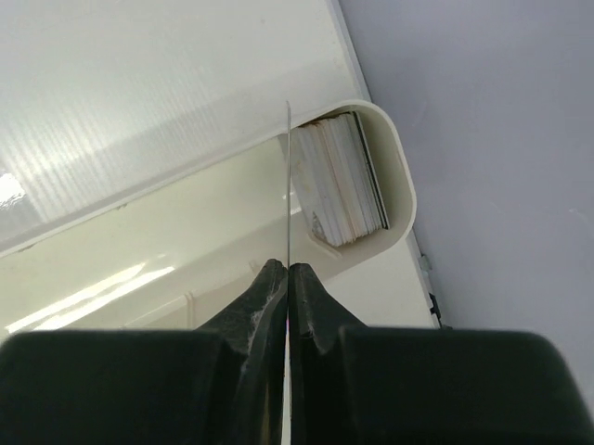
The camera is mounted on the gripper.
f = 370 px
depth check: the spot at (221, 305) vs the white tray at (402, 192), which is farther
The spot at (221, 305).
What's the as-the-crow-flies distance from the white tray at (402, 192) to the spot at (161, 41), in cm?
19.7 cm.
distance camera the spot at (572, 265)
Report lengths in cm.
22.9 cm.
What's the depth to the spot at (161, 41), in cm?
25.0 cm.
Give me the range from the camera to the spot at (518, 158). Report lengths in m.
0.227 m.
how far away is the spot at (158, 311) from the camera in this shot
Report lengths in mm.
285 mm.
